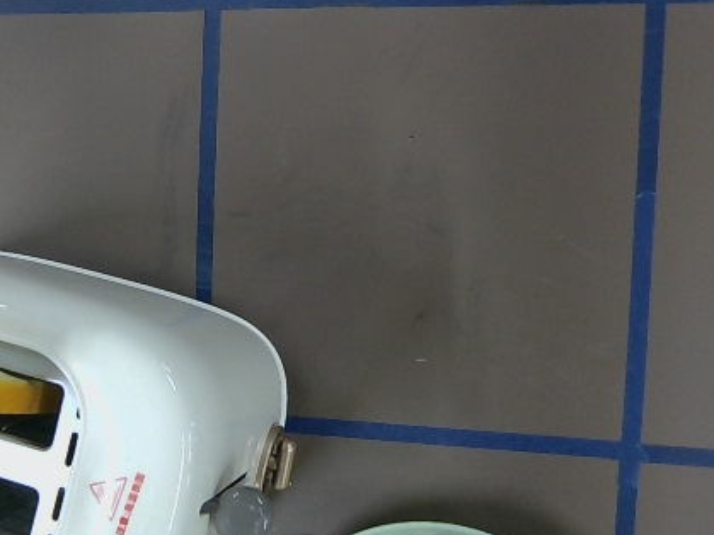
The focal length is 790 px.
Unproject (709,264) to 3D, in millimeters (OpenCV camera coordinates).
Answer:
(183, -1, 425)

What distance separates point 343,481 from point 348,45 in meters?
0.245

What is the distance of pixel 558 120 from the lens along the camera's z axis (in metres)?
0.433

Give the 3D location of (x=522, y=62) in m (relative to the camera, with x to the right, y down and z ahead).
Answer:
(0.088, -0.109, 0.434)

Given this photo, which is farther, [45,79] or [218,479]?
[45,79]

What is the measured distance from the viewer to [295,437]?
17.76 inches

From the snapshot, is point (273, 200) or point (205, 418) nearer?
point (205, 418)

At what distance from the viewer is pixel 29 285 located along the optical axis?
316 mm

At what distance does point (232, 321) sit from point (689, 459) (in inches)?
9.96

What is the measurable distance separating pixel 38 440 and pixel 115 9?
0.880 ft

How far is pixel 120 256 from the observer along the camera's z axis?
46.2cm

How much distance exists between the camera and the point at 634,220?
42.9 centimetres

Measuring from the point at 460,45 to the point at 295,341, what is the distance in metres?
0.186

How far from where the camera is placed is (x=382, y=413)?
44.5cm

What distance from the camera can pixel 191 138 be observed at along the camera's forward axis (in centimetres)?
45.6

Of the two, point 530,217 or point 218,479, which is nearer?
point 218,479

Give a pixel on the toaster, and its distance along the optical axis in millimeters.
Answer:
(145, 404), 290 millimeters

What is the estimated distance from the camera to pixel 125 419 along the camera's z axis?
0.290 meters
